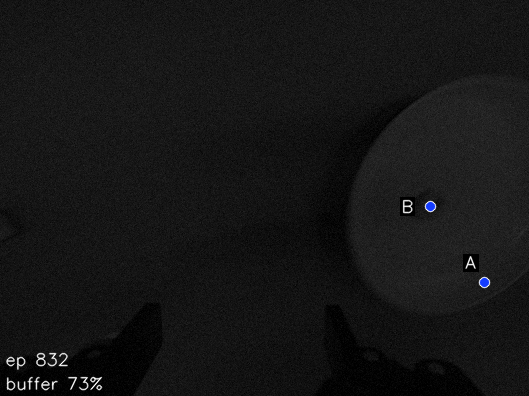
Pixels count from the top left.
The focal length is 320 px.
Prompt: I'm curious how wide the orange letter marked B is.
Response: 2.9 cm

